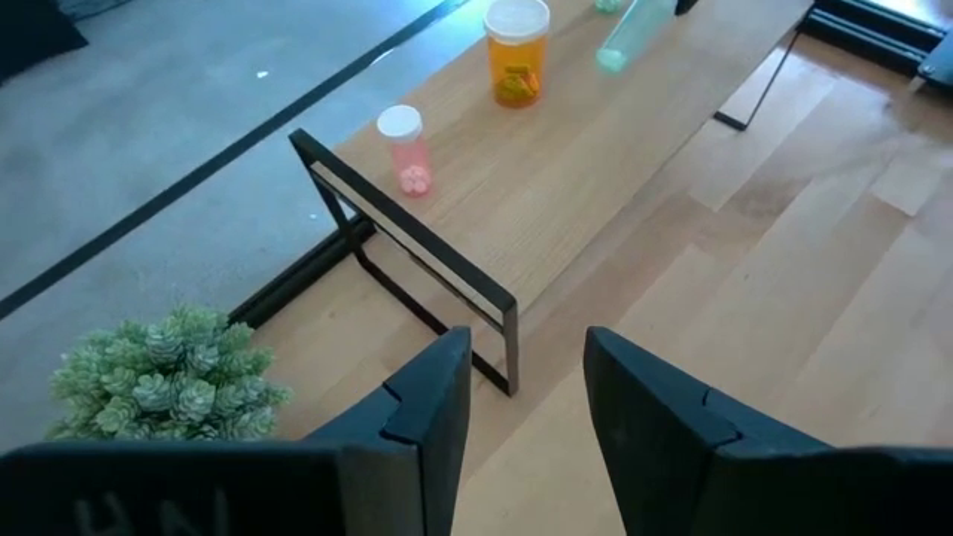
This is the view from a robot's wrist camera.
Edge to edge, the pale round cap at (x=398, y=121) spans 27 millimetres.
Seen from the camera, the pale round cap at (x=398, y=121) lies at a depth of 288 millimetres.
